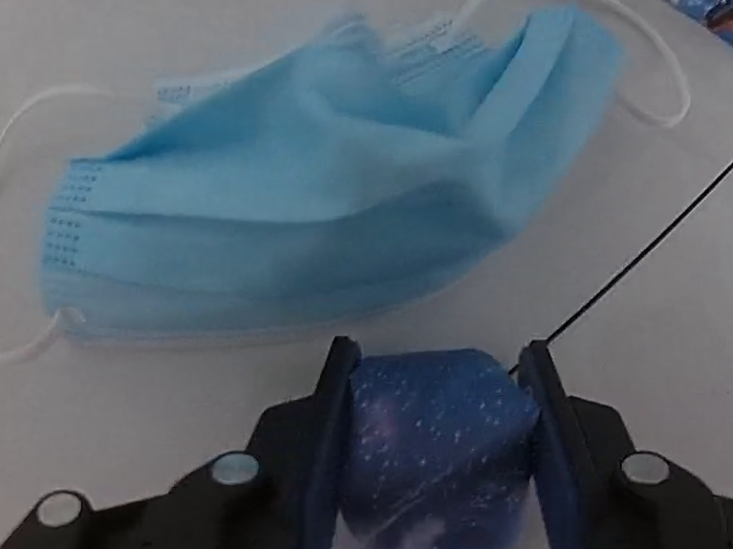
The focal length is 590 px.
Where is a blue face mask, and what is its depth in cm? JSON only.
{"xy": [333, 183], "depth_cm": 8.7}
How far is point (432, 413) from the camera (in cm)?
9.5
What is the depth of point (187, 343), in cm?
11.9
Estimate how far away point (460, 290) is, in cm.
13.3
